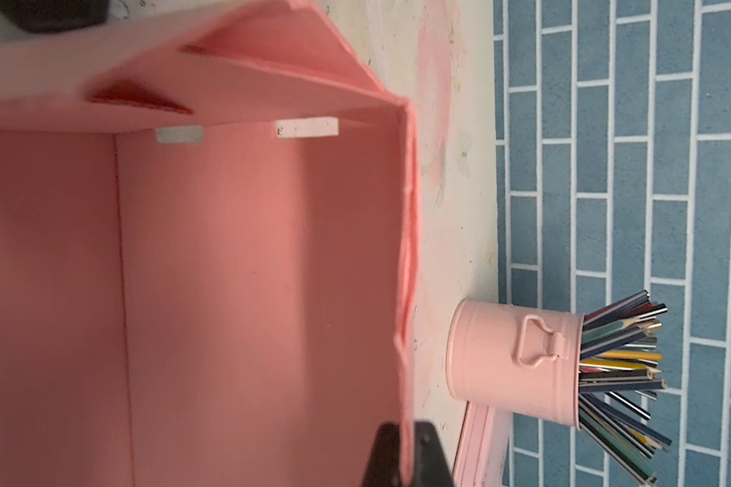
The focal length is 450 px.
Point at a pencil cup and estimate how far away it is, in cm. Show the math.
Position in the image: (512, 345)
Endpoints: (447, 353), (577, 370)
Size in the image = √((577 − 447)² + (370 − 353)²) = 131 px
Physical size ≈ 11.3 cm
Depth = focal length × physical size / size in the image = 450 × 11.3 / 131 = 38.8 cm
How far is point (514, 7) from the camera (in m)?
0.568
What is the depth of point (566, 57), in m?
0.547
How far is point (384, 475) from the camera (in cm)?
7.7
